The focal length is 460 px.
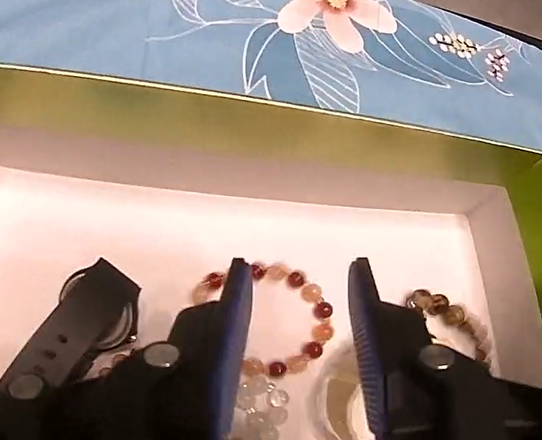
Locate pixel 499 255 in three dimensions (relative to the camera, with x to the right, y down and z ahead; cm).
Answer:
(12.5, 2.3, 22.9)

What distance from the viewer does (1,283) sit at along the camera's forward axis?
165 mm

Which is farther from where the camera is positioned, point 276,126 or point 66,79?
point 276,126

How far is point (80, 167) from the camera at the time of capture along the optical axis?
0.183m

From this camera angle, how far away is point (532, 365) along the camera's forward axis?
0.648ft

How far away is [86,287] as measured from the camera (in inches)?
5.98

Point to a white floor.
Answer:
(35, 235)

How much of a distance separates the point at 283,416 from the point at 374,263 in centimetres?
9.0

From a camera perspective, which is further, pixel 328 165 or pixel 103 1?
pixel 103 1

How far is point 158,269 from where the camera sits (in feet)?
0.627

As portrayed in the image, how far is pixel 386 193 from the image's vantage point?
22.3 centimetres

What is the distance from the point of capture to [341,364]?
0.627 feet

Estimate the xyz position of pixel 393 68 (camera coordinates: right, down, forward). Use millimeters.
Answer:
(87, -106, 299)

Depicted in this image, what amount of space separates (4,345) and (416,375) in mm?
156

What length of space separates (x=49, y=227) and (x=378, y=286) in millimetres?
157

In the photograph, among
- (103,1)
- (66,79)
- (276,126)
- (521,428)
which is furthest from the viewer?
(103,1)

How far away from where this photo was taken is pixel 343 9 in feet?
1.015

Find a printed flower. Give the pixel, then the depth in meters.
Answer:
(337, 11), 0.307 meters

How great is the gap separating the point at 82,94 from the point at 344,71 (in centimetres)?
18.6
